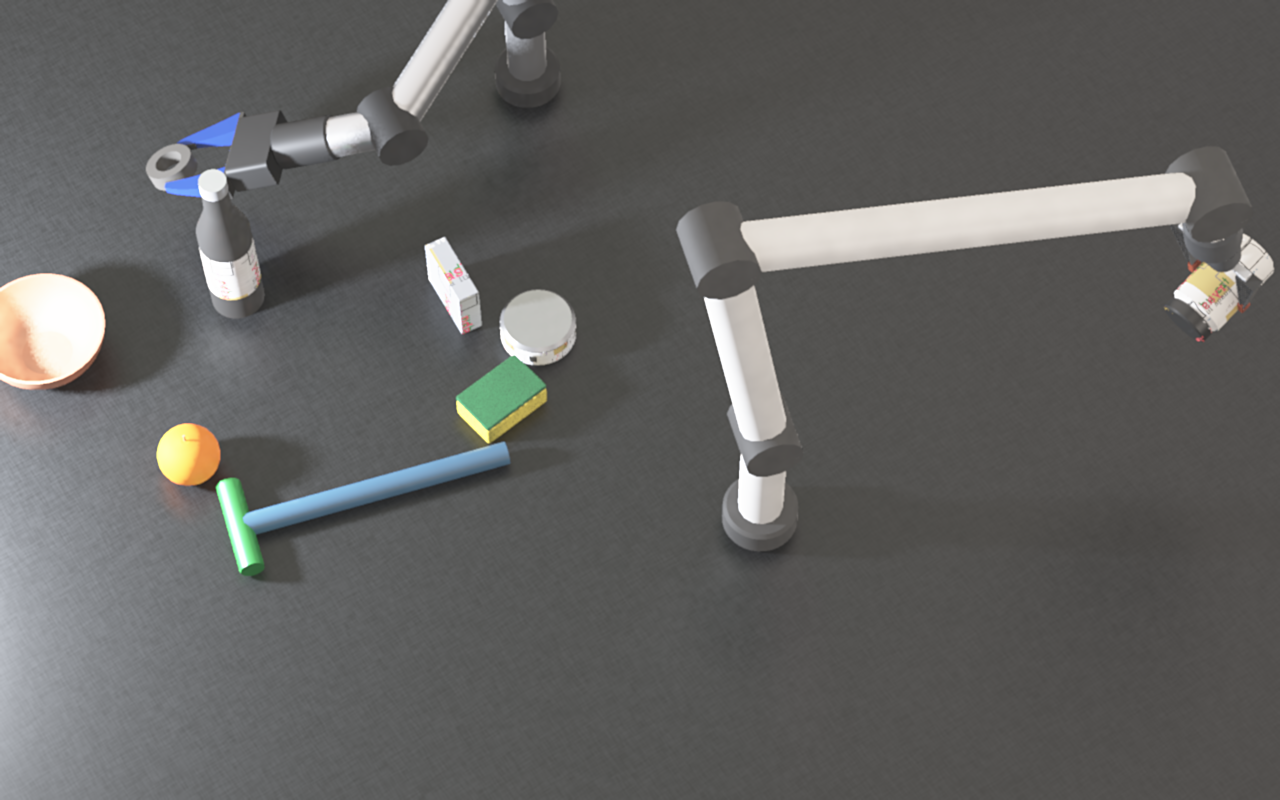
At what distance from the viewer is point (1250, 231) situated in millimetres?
3395

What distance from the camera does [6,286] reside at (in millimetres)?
3296

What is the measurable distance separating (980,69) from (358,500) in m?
0.936

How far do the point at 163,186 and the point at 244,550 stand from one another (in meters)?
0.449

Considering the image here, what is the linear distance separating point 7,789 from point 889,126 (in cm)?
127.8

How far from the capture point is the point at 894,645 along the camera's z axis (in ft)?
10.253

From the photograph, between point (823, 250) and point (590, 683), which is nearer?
point (823, 250)

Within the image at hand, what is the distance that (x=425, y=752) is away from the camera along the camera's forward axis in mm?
3063

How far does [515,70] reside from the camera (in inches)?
136.01

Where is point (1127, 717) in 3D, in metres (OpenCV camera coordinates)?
(0.514, 0.335, 3.081)

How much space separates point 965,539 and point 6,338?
1103mm

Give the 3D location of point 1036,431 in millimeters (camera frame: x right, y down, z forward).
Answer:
(442, 35, 3259)

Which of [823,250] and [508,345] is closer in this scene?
[823,250]

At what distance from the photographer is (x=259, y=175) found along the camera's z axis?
3.258m

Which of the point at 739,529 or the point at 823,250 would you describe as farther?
the point at 739,529

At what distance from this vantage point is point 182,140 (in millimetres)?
3348

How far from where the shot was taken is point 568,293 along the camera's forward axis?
3355 mm

